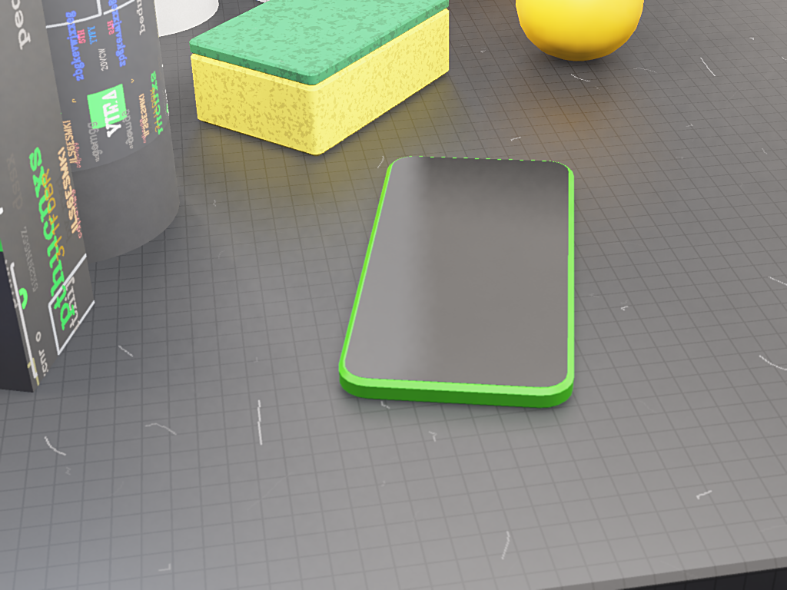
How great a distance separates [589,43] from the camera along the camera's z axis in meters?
0.633

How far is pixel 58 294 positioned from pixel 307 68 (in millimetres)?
165

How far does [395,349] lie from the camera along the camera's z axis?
44.2cm

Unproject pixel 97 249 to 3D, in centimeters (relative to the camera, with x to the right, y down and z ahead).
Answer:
(-11.4, -1.8, 50.6)

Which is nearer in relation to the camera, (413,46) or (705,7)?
(413,46)

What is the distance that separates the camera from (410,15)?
0.608 m

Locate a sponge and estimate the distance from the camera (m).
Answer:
[317, 67], 0.561 m

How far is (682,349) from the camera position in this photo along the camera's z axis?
1.486 feet

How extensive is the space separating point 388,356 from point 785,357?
0.136 metres

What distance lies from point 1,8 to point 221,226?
0.156 m

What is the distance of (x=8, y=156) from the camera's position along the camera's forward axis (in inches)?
16.00

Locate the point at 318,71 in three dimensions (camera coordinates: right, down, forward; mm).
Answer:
(-32, -95, 558)

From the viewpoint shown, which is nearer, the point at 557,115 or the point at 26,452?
the point at 26,452

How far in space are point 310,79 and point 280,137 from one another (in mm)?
37

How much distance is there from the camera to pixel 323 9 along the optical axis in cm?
61.7

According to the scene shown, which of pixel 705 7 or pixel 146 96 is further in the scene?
pixel 705 7

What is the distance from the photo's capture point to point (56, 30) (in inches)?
17.96

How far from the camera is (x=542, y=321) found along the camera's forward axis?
454mm
